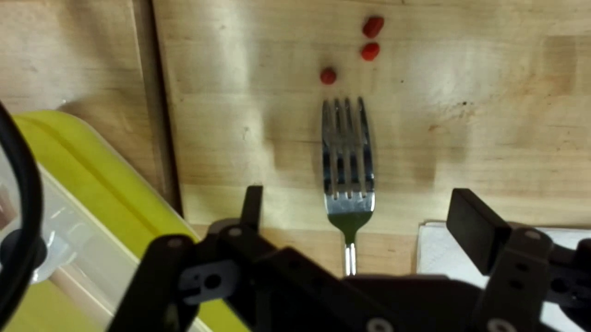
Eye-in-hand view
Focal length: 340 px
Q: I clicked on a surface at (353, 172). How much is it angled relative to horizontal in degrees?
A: Around 11°.
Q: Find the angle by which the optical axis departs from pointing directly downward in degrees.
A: Around 22°.
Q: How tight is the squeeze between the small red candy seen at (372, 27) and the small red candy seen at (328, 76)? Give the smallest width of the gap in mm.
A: Around 22 mm.
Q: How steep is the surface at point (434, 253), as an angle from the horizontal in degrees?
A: Around 1°.
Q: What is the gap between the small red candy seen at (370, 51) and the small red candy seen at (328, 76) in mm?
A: Around 14 mm.
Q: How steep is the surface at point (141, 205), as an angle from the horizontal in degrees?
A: Around 89°.
